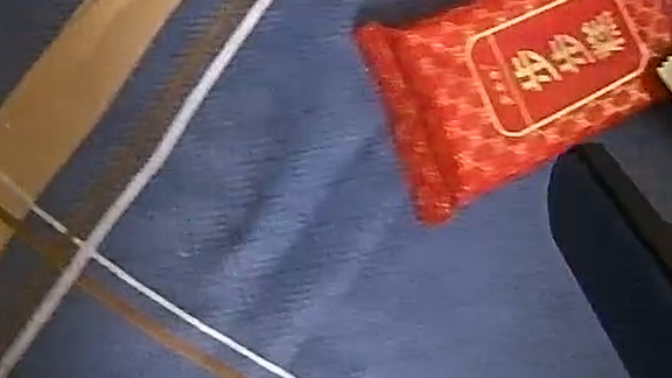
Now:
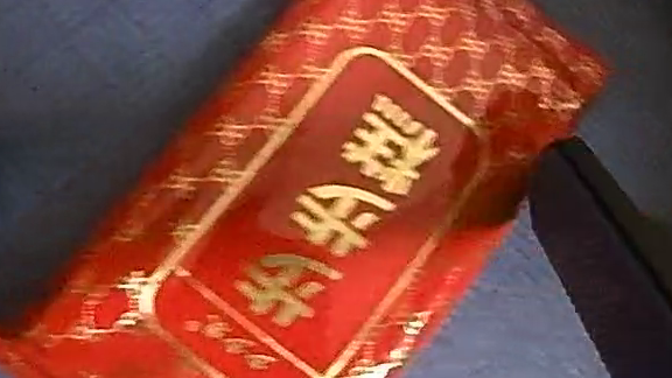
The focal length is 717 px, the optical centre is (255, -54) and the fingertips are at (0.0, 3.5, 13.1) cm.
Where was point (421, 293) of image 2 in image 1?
[590, 113]
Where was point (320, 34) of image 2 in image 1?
out of view
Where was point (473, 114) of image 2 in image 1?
[644, 43]
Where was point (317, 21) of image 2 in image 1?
out of view
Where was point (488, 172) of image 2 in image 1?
[640, 73]
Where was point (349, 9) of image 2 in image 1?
out of view
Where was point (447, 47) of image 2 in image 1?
[644, 6]
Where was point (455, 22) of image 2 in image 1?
out of view
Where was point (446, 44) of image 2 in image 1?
[644, 5]
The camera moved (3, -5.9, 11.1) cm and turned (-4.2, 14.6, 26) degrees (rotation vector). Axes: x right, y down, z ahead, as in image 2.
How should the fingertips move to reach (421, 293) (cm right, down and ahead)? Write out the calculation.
Same point in image 1: (590, 113)
Lens distortion: too large to triangulate
Depth ≈ 10.5 cm
Right of the camera ≈ 2.7 cm
Down from the camera ≈ 5.7 cm
Offset = (right, down, depth) - fingertips = (2.7, 5.7, 10.5) - (0.0, 3.5, 13.1) = (2.7, 2.2, -2.6) cm
If I closed now, would that point be between the fingertips? maybe
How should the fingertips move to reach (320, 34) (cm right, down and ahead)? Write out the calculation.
Same point in image 1: out of view, so can't triangulate
Depth ≈ 12.1 cm
Right of the camera = (x - centre x) * depth / focal length = (320 - 255) * 12.1 / 717 = 1.1 cm
Down from the camera = (y - centre y) * depth / focal length = (34 - (-54)) * 12.1 / 717 = 1.5 cm
Offset = (right, down, depth) - fingertips = (1.1, 1.5, 12.1) - (0.0, 3.5, 13.1) = (1.1, -2.0, -1.0) cm
If I closed now, would that point be between the fingertips? no
